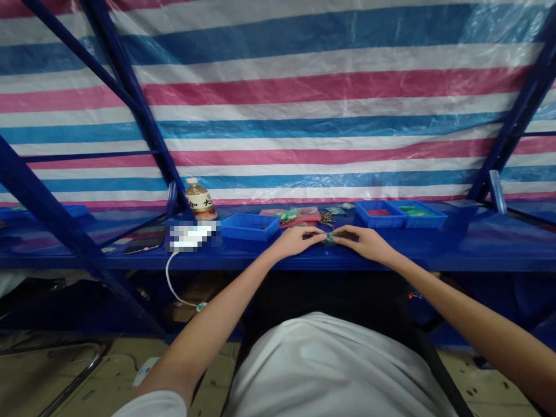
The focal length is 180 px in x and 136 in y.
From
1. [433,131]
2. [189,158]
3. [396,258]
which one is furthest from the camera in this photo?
[189,158]

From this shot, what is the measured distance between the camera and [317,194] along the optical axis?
744mm

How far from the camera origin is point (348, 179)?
2.359 feet

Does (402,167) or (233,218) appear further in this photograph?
(402,167)

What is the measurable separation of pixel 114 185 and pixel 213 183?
17.48 inches

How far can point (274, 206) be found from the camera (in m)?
0.780

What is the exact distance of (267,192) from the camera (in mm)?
777

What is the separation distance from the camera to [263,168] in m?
0.739

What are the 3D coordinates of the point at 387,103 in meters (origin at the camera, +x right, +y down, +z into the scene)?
(0.327, -0.413, 0.521)

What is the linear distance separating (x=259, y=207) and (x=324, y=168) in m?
0.355

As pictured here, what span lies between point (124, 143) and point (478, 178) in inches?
51.25

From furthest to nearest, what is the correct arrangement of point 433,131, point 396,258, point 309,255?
point 433,131 → point 309,255 → point 396,258

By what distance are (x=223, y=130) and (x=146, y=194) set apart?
19.69 inches

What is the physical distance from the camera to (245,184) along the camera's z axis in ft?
2.586

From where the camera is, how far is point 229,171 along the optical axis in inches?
29.50

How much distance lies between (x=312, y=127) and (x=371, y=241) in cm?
52.9

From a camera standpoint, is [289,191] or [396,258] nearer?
[396,258]

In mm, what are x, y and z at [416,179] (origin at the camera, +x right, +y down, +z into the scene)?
(527, -148, 648)

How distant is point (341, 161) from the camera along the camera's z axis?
2.279 feet

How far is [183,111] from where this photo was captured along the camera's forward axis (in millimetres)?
632

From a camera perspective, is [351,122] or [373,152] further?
[373,152]

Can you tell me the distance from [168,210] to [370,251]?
719 mm

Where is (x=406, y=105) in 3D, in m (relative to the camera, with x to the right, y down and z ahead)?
(0.383, -0.404, 0.514)
